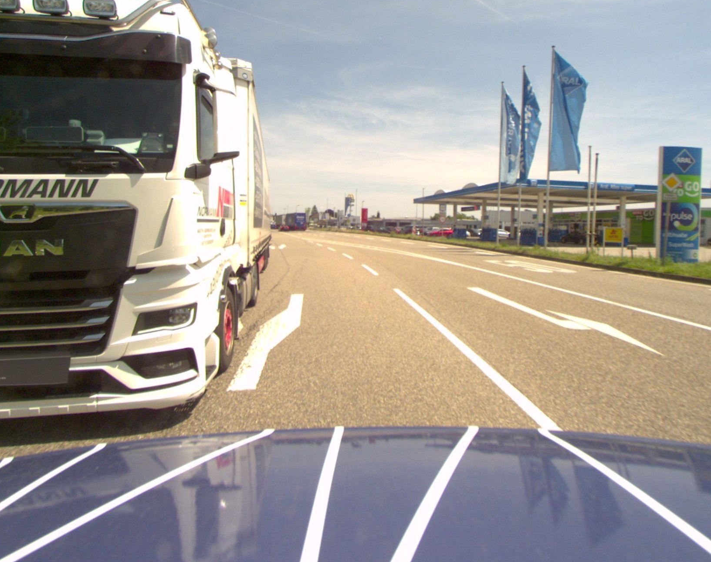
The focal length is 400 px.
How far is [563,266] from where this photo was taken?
50.7 feet

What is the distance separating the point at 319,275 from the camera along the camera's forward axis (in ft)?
43.5

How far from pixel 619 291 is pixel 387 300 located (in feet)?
18.7

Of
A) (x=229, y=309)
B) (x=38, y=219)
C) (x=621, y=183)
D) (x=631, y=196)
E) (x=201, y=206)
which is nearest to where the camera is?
(x=38, y=219)

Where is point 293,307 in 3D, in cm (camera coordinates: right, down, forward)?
(-130, 53, 834)

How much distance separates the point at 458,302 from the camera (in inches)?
339

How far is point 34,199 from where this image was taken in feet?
8.77

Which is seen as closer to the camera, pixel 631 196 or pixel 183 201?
pixel 183 201

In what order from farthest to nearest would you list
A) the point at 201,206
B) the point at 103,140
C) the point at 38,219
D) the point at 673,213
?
the point at 673,213 → the point at 103,140 → the point at 201,206 → the point at 38,219

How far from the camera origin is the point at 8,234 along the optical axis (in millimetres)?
2694

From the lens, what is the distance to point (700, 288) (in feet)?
33.7

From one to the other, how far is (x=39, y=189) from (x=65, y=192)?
19 centimetres

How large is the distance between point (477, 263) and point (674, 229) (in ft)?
20.5

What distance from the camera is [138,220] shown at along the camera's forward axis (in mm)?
2832

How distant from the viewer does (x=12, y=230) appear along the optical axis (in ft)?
8.84

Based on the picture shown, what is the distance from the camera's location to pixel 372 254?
20.9 m

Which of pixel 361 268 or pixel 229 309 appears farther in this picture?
pixel 361 268

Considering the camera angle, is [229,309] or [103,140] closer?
[103,140]

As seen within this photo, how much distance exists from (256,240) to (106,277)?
175 inches

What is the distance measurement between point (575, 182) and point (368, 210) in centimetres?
3692

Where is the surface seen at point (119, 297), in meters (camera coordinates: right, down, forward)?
(-1.82, 0.12, 3.02)

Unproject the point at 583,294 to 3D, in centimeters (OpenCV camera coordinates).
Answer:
(516, 27, 933)

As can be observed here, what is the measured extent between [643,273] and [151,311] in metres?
13.5
